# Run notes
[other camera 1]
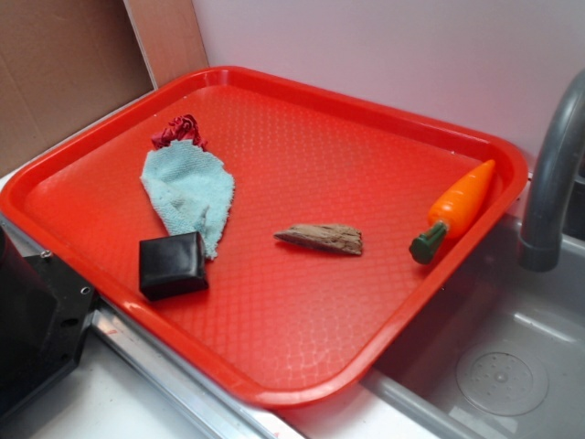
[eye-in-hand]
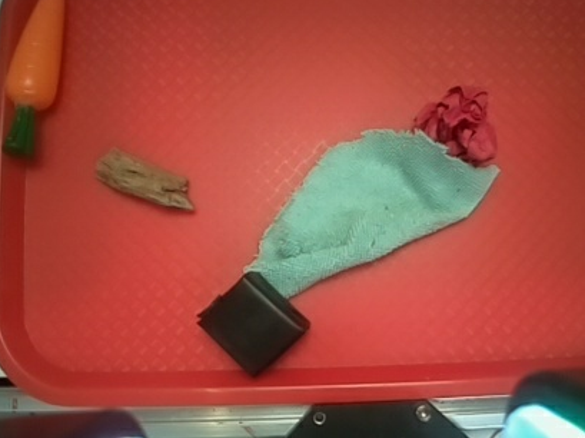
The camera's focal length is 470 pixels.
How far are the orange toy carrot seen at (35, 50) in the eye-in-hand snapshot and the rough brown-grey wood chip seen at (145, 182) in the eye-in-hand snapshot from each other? ~11.1 cm
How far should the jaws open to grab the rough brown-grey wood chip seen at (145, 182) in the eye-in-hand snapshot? 2.2 cm wide.
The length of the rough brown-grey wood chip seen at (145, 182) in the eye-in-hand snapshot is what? Roughly 5.8 cm at its longest.
